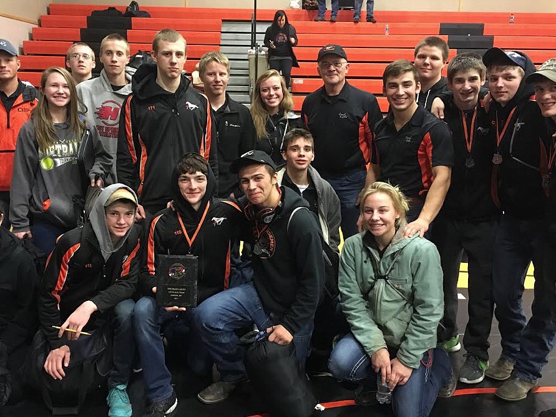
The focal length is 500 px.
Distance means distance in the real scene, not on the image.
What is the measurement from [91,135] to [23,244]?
0.77 meters

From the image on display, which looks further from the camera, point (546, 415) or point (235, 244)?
point (235, 244)

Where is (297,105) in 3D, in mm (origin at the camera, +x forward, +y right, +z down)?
(9221, 350, -1875)

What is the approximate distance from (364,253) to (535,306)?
1.01m

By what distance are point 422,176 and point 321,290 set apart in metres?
0.91

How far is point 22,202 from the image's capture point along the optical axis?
2965 millimetres

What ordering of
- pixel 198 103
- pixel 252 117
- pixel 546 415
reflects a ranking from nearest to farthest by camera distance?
pixel 546 415 < pixel 198 103 < pixel 252 117

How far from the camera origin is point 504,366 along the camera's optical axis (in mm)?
3028

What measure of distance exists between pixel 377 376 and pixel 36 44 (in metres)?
10.4

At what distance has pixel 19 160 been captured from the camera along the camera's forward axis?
2956mm

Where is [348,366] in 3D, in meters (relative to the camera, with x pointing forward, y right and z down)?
(2.59, 0.36, 0.81)

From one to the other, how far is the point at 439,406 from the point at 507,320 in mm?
641

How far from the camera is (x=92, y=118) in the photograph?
11.1ft

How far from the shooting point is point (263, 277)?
9.43 ft

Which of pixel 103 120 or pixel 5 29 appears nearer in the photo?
pixel 103 120

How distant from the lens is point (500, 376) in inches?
118

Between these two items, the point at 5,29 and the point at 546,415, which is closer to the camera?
the point at 546,415

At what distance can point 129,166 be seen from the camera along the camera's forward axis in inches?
121

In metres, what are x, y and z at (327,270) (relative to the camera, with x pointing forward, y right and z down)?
(2.96, 0.29, 0.36)

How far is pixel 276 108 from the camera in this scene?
3.76 meters

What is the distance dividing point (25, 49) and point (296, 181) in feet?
31.1

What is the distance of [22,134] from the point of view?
298cm

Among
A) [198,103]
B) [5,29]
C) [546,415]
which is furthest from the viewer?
[5,29]
